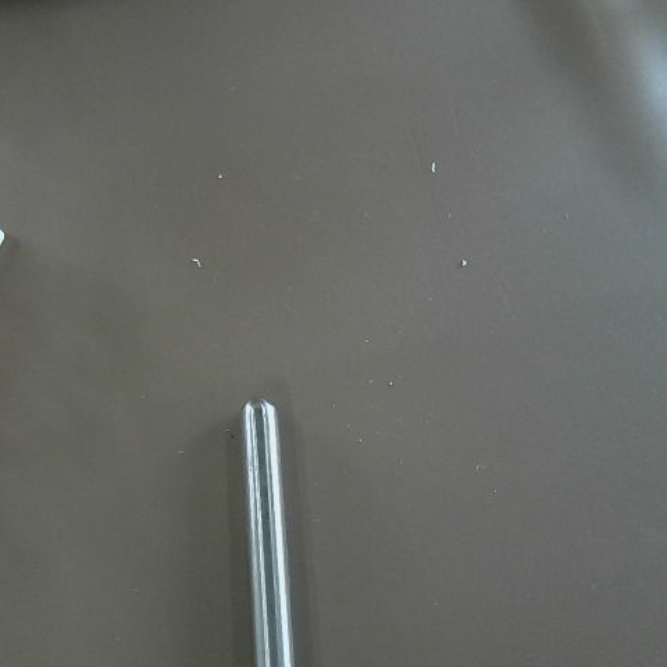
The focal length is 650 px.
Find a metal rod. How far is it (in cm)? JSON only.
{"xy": [267, 541], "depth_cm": 38.1}
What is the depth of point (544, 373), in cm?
41.7
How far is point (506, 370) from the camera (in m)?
0.42
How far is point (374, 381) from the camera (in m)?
0.41
